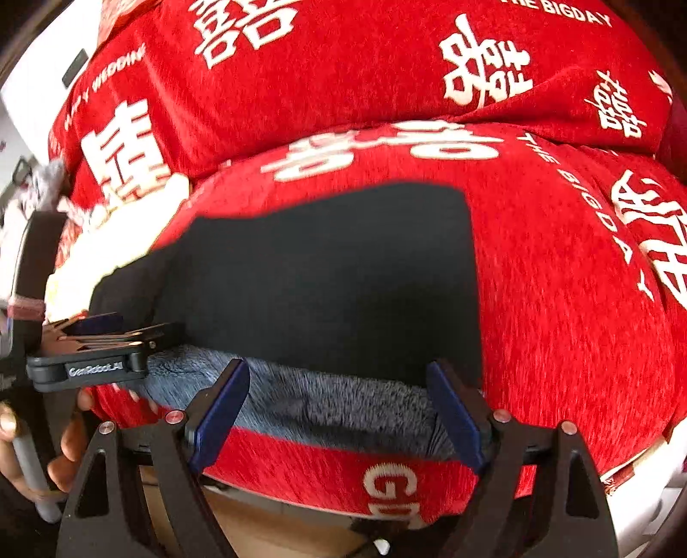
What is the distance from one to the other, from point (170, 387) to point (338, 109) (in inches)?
18.17

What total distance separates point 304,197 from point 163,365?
22.9 cm

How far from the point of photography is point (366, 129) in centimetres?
39.8

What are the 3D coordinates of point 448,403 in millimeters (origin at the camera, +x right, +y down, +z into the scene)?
(41, 42, 86)

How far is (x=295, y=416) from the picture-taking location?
0.14 m

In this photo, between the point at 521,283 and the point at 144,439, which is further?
the point at 521,283

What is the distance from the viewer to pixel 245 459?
17.0 centimetres

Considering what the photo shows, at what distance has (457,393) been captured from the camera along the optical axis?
8.3cm

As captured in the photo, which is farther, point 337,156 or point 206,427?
point 337,156

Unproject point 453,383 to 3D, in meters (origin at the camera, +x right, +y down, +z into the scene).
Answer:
(0.044, 0.035, 0.088)

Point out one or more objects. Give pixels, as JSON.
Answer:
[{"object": "pants", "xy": [322, 279]}, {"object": "red back cushion", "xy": [343, 64]}]

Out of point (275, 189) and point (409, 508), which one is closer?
point (409, 508)

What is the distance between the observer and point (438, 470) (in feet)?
0.41

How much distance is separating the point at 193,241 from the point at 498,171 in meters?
0.36

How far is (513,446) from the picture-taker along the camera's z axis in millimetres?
53

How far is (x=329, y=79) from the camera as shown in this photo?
328mm

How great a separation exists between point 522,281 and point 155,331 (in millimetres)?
266

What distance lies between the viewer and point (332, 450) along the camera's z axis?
15.0 cm
